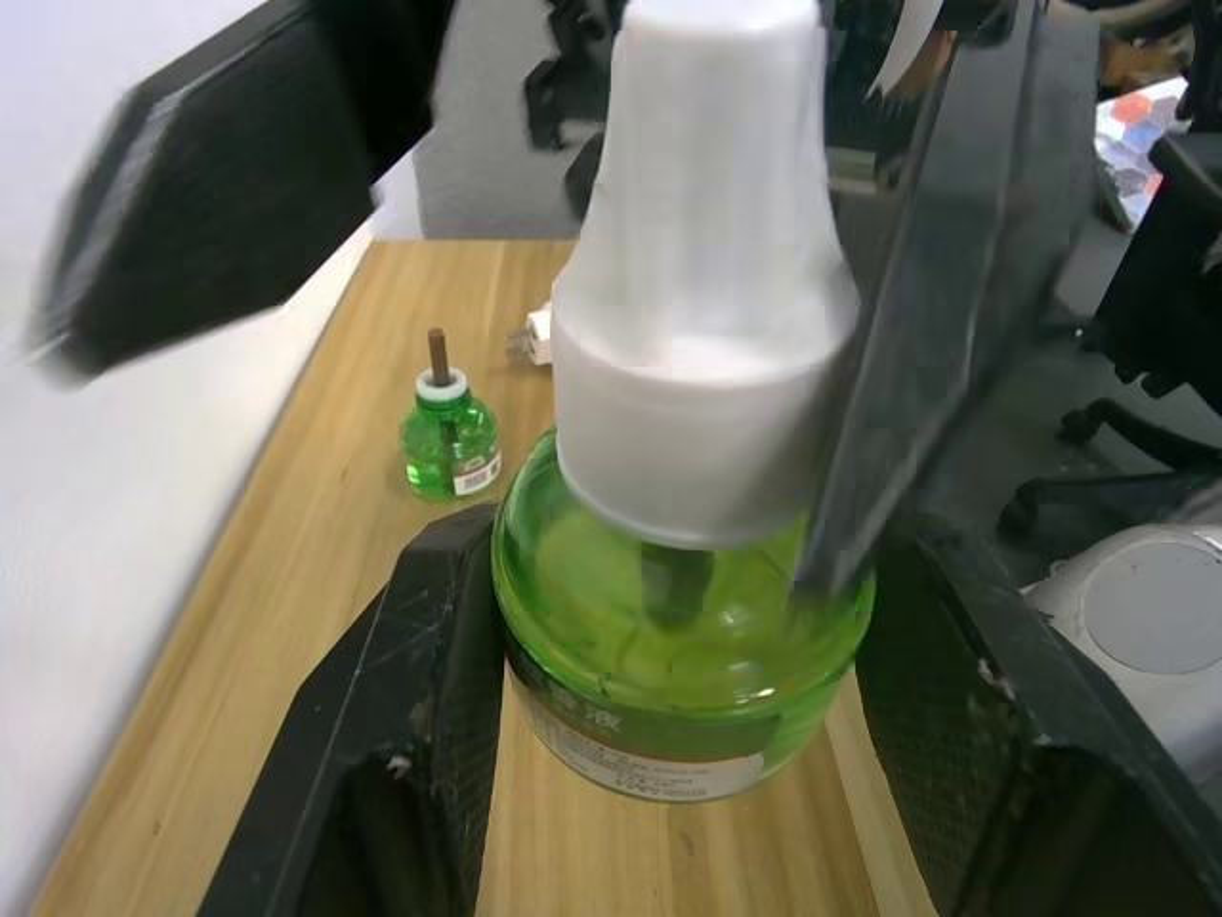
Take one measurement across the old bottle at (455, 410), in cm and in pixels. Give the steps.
Physical span ≈ 3.5 cm
Edges: (406, 419), (485, 406)
Span in the image = √((485 − 406)² + (419 − 406)²) = 80 px
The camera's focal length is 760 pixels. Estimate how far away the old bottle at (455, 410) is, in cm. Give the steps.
Distance = focal length × physical span / span in the image = 760 × 3.5 / 80 = 33.2 cm
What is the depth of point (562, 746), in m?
0.08
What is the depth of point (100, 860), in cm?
22.9
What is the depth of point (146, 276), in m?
0.07
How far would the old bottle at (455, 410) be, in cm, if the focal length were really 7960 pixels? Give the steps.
Distance = focal length × physical span / span in the image = 7960 × 3.5 / 80 = 348.2 cm
